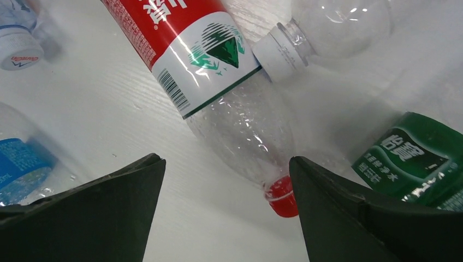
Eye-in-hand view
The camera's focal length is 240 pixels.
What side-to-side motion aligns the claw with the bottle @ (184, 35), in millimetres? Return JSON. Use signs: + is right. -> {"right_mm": -22}
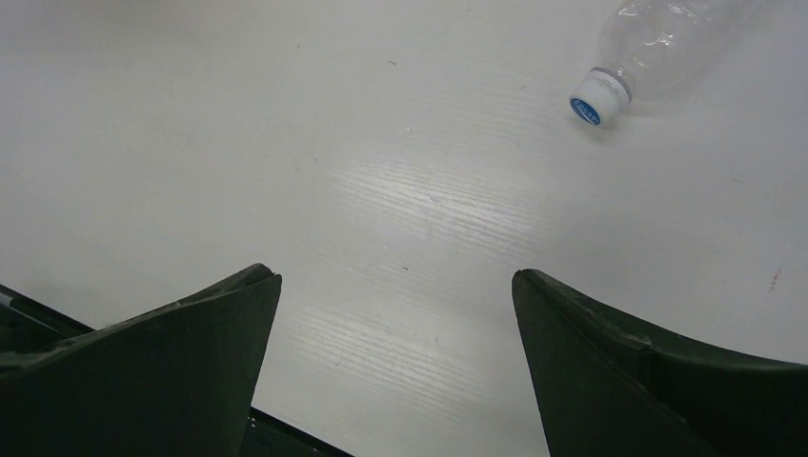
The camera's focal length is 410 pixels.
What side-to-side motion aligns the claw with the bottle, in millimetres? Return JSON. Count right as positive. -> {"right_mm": 161}
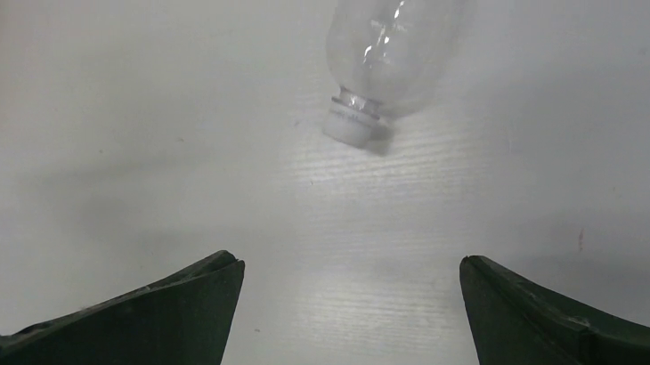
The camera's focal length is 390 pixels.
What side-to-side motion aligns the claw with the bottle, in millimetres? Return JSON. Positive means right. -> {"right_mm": 26}
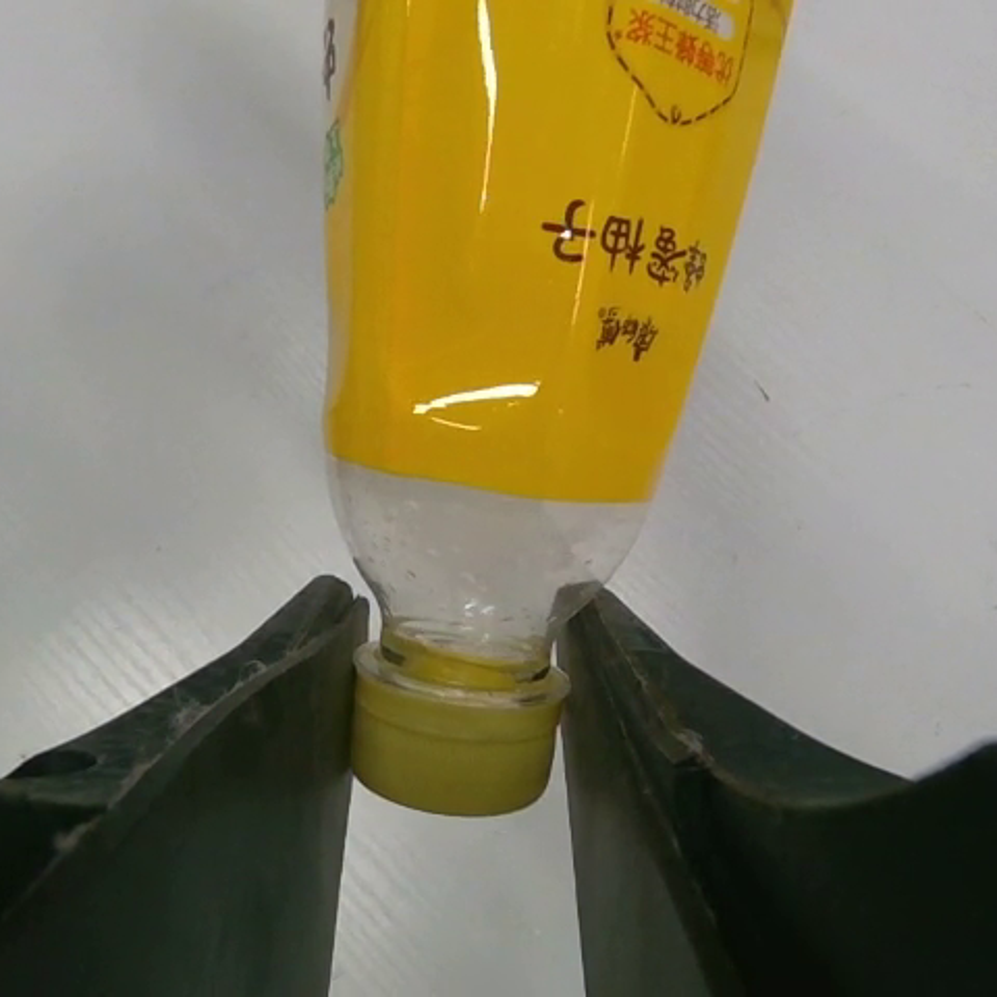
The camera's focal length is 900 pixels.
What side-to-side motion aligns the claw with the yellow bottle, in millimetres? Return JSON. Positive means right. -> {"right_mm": 11}
